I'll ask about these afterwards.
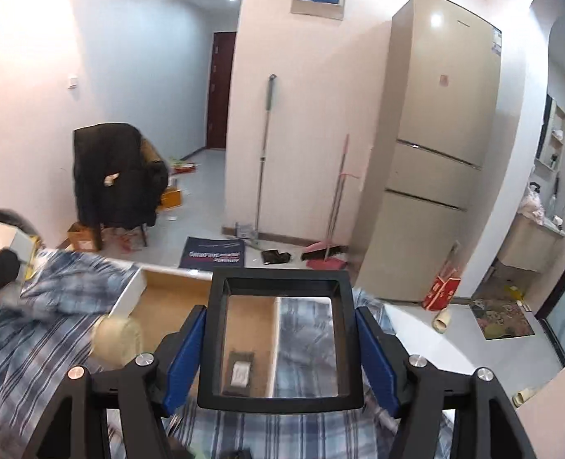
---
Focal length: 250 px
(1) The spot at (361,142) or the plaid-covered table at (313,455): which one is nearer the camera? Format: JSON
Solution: {"result": "plaid-covered table at (313,455)"}
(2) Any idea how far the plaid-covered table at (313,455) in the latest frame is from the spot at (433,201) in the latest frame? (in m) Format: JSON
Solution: {"result_m": 1.25}
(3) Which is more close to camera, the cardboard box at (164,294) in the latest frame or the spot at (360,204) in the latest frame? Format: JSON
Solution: {"result": "cardboard box at (164,294) in the latest frame"}
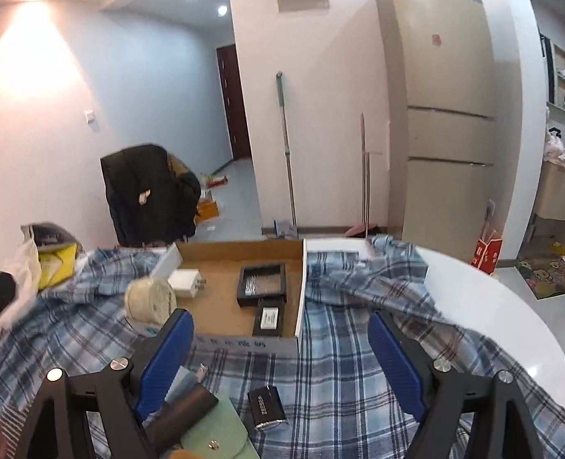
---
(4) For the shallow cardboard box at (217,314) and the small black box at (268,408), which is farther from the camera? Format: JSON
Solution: {"result": "shallow cardboard box"}
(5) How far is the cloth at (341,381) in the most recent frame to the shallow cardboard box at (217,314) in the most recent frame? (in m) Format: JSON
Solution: {"result_m": 0.19}
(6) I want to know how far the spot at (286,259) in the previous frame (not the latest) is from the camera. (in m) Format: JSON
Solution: {"result_m": 1.73}
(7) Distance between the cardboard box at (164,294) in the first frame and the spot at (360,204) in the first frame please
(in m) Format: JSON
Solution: {"result_m": 1.46}
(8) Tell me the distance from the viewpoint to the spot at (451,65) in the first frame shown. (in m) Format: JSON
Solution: {"result_m": 0.79}
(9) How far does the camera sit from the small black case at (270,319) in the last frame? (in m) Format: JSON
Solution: {"result_m": 0.30}
